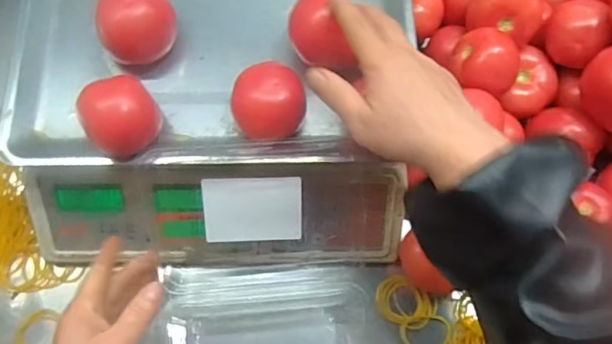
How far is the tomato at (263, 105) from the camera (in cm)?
41.3
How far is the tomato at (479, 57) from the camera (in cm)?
48.3
